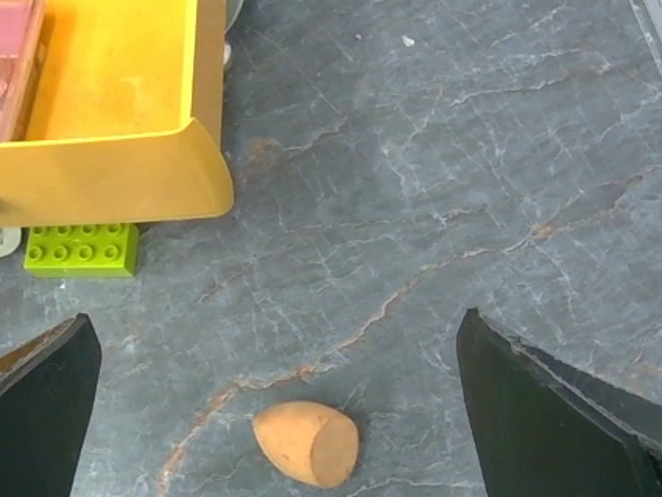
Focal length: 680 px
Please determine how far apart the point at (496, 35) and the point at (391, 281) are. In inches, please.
Roughly 7.4 in in a straight line.
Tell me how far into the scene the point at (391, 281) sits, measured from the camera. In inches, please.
Looks like 15.6 in.
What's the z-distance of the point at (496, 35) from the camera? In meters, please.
The point at (496, 35) sits about 0.457 m away.
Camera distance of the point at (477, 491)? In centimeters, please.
The camera is 35.3 cm from the point at (477, 491).
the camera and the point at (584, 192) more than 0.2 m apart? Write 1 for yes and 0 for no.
1
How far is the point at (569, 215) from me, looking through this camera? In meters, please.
The depth is 0.407 m.
